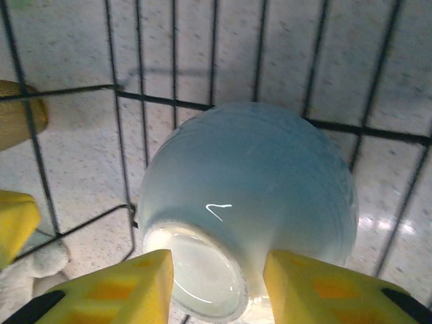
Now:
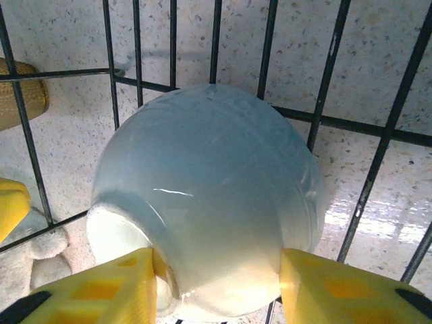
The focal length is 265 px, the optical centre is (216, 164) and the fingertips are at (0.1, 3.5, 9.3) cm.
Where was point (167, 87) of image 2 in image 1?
[170, 99]
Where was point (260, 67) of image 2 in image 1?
[254, 77]
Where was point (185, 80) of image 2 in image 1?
[187, 93]
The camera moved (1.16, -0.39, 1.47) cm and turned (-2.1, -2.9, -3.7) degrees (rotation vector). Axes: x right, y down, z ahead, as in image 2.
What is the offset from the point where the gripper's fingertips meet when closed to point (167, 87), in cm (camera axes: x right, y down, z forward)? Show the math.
Match in image 1: (170, 99)
Lens distortion: small
With the camera's turn undone = (170, 99) rotated by (2.1, 2.9, 3.7) degrees = (188, 87)
Shift in x = 188 − 167 = 21 px
Pixels from centre = 188 − 216 = -28 px
Depth = (focal length × move right − pixels from centre × move ahead) ÷ shift = (265 × 1.16 − (-28) × 1.47) ÷ 21 = (307.4 − (-41.16)) ÷ 21 = 348.56 ÷ 21 = 16.6 cm
Right of the camera = (x − centre x) × depth ÷ focal length = (167 − 216) × 16.6 ÷ 265 = -3.1 cm
Down from the camera = (y − centre y) × depth ÷ focal length = (87 − 164) × 16.6 ÷ 265 = -4.8 cm
From the fingertips = (right, down, depth) − fingertips = (-3.1, -4.8, 16.6) − (0.1, 3.5, 9.3) = (-3.2, -8.3, 7.3) cm
Between the fingers? no
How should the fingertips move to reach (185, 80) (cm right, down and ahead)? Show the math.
Match in image 1: (187, 93)
Lens distortion: small
With the camera's turn undone = (187, 93) rotated by (2.1, 2.9, 3.7) degrees = (205, 81)
Shift in x = 205 − 185 = 20 px
Pixels from centre = 205 − 216 = -11 px
Depth = (focal length × move right − pixels from centre × move ahead) ÷ shift = (265 × 1.16 − (-11) × 1.47) ÷ 20 = (307.4 − (-16.17)) ÷ 20 = 323.57 ÷ 20 = 16.2 cm
Right of the camera = (x − centre x) × depth ÷ focal length = (185 − 216) × 16.2 ÷ 265 = -1.9 cm
Down from the camera = (y − centre y) × depth ÷ focal length = (80 − 164) × 16.2 ÷ 265 = -5.1 cm
From the fingertips = (right, down, depth) − fingertips = (-1.9, -5.1, 16.2) − (0.1, 3.5, 9.3) = (-2.0, -8.6, 6.9) cm
Between the fingers? no
